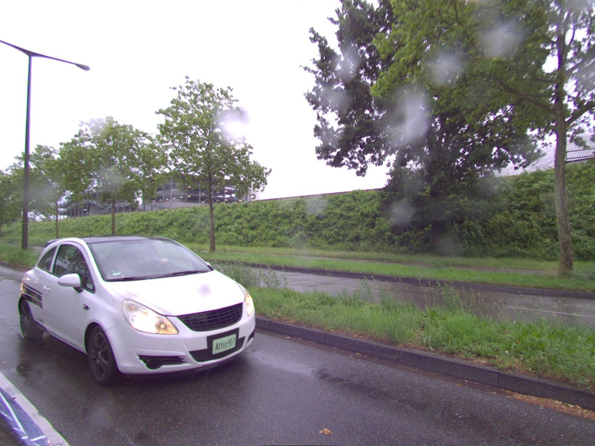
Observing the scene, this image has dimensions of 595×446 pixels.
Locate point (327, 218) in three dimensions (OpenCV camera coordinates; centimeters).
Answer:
(292, -44, 3589)

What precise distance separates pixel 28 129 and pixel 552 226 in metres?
29.1

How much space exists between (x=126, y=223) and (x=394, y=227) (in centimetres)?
5365

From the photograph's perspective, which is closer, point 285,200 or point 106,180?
point 106,180

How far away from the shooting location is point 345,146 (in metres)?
21.9

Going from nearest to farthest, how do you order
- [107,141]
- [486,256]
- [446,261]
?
[446,261] < [486,256] < [107,141]

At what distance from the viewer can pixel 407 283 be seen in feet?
40.5

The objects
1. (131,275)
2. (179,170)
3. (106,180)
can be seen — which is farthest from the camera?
(106,180)

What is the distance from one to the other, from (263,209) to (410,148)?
2600cm

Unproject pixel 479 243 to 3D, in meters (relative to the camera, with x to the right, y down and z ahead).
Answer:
(11.78, 1.28, 23.80)

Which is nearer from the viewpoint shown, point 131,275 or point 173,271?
point 173,271

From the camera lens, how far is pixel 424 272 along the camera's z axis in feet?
43.5

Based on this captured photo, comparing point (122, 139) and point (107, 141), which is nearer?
point (122, 139)

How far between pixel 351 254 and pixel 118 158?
2178 cm

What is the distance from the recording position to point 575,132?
13.8 metres

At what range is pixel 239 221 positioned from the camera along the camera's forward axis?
42585mm

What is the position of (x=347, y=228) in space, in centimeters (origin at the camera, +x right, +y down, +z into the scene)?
(440, 47, 3257)

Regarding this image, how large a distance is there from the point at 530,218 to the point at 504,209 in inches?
123

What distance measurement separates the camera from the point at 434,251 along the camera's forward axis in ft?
79.4

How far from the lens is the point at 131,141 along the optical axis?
31.5 metres

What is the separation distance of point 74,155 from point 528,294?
1251 inches

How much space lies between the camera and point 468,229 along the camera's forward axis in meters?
25.0

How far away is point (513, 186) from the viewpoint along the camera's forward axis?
2692 cm
